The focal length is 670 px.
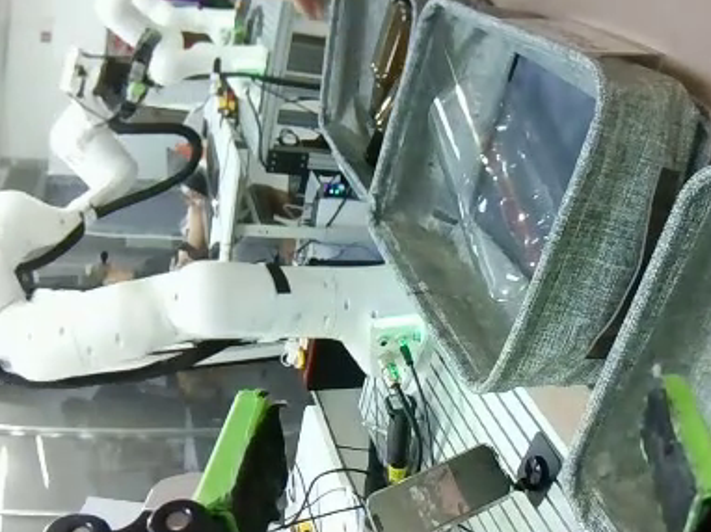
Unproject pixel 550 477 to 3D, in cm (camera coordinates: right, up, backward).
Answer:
(22.2, -25.2, -74.5)

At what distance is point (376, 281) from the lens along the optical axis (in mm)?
1056

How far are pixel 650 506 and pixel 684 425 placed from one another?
293 millimetres

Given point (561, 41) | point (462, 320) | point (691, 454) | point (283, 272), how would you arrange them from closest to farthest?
point (691, 454) → point (561, 41) → point (462, 320) → point (283, 272)

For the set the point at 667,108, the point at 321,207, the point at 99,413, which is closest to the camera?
the point at 667,108

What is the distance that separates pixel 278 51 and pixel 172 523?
2377 millimetres

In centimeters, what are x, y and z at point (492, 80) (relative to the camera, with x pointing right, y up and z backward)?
(12.1, 16.6, -58.0)

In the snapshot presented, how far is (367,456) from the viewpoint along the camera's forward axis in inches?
53.76

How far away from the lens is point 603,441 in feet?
1.190

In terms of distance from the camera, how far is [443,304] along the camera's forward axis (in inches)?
20.57

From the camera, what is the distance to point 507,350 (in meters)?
0.390

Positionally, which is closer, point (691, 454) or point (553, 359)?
point (691, 454)

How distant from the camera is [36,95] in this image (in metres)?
5.015

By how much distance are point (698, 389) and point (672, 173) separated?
129 mm

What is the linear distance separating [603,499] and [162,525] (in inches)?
12.70

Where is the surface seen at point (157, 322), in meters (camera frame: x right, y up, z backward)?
(-0.287, -0.083, -0.947)

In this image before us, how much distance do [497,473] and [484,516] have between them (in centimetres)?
18.1

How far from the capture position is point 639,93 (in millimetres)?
336

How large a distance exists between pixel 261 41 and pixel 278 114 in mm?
306

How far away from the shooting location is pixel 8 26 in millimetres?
4672

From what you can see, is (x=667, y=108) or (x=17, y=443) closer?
(x=667, y=108)

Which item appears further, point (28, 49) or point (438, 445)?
point (28, 49)

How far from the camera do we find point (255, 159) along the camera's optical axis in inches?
109.42
